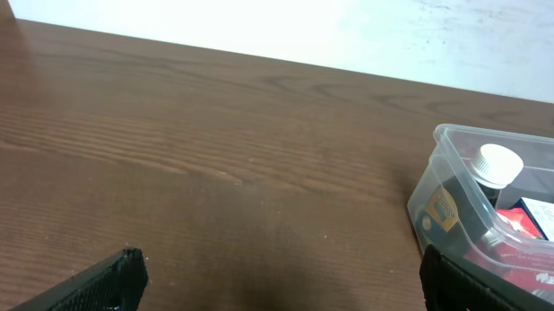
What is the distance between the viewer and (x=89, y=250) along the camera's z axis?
238 millimetres

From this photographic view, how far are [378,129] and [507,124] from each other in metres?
0.26

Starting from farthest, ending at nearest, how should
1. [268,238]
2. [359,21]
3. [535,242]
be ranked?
1. [359,21]
2. [268,238]
3. [535,242]

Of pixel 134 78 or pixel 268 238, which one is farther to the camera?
pixel 134 78

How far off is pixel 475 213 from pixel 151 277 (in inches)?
9.69

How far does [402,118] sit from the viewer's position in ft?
1.54

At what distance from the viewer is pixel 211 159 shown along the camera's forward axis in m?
0.34

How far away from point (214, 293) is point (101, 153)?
0.21 meters

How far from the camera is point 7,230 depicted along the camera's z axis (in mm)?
241

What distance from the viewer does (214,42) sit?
0.58 meters

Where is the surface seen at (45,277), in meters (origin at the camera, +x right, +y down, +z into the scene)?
(-0.176, 0.093, 0.217)

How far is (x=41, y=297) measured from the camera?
6.2cm

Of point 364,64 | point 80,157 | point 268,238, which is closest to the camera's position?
point 268,238

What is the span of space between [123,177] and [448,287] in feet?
1.00

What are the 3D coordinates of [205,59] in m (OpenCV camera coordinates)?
(-0.133, -0.180, 0.545)

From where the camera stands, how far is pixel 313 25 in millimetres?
540

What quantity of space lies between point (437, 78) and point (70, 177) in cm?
63.2

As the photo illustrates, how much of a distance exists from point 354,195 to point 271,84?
0.26m

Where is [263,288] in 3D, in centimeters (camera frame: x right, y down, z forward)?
(-1.1, 10.7, 23.3)

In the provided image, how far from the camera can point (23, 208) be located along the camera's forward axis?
0.850 feet

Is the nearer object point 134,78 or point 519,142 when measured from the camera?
point 519,142

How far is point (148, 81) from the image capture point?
1.502ft

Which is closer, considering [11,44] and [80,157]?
[80,157]
